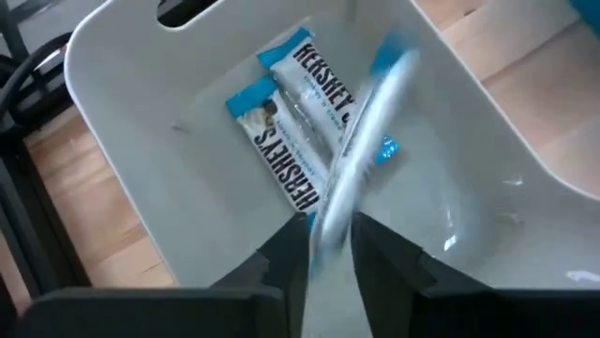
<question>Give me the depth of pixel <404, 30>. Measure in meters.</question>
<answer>0.144 meters.</answer>
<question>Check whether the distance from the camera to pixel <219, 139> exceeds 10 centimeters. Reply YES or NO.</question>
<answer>YES.</answer>
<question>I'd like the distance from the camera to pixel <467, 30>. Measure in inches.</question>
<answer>7.1 inches.</answer>
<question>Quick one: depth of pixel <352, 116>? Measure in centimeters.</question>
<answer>16.4 centimeters.</answer>
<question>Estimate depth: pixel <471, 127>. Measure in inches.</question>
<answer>5.8 inches.</answer>
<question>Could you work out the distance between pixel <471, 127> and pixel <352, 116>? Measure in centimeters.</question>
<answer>5.8 centimeters.</answer>
